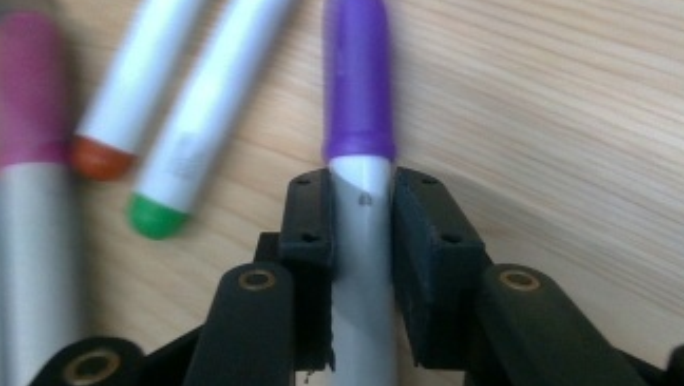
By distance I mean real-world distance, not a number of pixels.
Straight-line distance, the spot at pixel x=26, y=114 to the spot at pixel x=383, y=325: 10 centimetres.
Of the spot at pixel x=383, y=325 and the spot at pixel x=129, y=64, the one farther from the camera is the spot at pixel x=129, y=64.
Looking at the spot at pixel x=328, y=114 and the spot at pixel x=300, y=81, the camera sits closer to the spot at pixel x=328, y=114.
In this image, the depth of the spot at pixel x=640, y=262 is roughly 10 centimetres.
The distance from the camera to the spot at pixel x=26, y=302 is 11 centimetres.
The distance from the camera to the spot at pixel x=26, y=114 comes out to 11 centimetres.
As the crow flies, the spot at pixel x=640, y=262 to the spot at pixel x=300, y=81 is 9 centimetres.
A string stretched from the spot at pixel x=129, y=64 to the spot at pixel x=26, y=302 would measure 7 centimetres.
